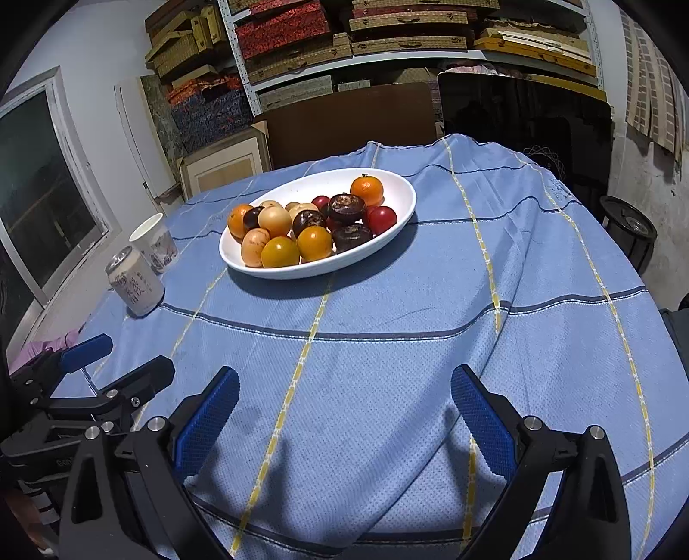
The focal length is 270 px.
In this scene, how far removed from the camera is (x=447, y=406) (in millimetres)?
149

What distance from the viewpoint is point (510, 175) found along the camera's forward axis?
13.73 inches

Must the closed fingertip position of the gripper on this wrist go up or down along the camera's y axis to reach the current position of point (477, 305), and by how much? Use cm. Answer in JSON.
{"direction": "up", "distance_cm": 2.7}

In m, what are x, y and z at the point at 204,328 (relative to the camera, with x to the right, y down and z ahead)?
(-0.152, 0.038, 0.255)

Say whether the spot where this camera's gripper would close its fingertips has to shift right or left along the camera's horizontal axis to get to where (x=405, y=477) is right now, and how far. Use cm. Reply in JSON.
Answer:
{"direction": "right", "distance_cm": 3.3}

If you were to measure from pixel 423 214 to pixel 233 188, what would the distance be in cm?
51.5

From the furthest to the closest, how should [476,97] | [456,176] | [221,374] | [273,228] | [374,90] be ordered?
[374,90]
[476,97]
[456,176]
[273,228]
[221,374]

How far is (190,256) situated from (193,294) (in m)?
0.116

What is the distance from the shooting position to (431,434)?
13.9 cm

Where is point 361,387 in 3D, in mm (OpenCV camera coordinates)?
(11, 67, 180)

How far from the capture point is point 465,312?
20.3 centimetres

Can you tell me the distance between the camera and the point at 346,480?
0.440 feet

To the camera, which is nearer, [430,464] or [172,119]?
[430,464]

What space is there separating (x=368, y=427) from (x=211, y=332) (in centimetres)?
18.5

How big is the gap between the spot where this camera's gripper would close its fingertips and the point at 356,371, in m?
0.065

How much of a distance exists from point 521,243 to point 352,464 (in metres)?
0.237

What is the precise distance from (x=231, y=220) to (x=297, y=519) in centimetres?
33.5

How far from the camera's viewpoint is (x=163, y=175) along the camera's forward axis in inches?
48.12

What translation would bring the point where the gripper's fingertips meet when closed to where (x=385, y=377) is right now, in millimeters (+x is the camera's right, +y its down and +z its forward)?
(27, 23, 53)

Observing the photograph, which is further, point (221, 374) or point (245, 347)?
point (245, 347)

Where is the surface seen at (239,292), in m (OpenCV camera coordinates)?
(-0.121, -0.001, 0.283)

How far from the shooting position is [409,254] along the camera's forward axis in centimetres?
27.1

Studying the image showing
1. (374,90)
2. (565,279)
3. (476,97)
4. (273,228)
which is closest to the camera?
(565,279)

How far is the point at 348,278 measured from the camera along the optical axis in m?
0.263

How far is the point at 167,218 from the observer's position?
581 mm

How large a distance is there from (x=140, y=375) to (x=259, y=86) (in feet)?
4.751

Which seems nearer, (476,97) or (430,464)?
(430,464)
